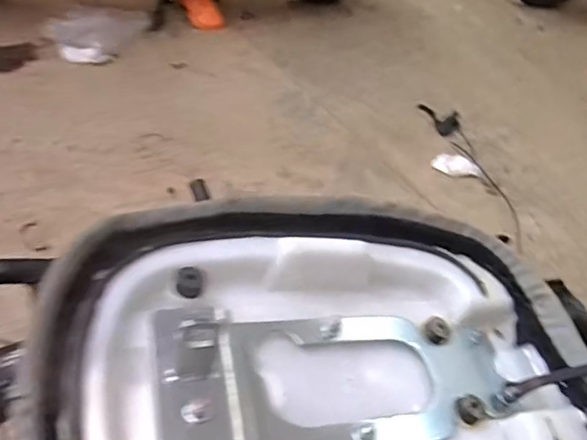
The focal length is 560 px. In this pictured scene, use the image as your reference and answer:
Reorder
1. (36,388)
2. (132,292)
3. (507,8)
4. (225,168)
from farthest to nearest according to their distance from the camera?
(507,8) → (225,168) → (132,292) → (36,388)

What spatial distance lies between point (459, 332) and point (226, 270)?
0.618 feet

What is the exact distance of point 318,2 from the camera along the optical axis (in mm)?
2021

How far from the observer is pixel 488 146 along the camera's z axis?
4.572ft

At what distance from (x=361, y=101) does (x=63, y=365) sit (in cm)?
139.7

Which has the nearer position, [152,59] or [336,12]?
[152,59]

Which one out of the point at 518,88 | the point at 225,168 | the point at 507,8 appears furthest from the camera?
the point at 507,8

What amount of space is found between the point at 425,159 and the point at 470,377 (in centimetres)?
103.8

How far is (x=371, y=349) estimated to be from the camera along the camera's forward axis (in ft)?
1.289

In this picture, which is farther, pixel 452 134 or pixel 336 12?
pixel 336 12

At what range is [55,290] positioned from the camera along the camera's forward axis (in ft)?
1.091

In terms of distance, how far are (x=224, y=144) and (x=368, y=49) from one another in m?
0.639

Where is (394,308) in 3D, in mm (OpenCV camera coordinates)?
(81, 70, 432)

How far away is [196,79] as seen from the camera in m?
1.666

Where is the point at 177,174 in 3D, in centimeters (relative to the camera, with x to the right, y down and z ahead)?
(-25.5, -10.0, 139.0)

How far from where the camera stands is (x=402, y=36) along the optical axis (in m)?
1.875

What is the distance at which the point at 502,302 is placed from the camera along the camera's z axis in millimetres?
447

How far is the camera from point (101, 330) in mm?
345

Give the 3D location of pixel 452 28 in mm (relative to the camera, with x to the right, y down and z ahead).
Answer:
(542, -646, 1869)

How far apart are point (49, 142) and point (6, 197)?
0.204m

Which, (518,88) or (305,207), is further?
(518,88)

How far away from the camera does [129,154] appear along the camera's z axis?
1.438m

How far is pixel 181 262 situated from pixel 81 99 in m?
1.341
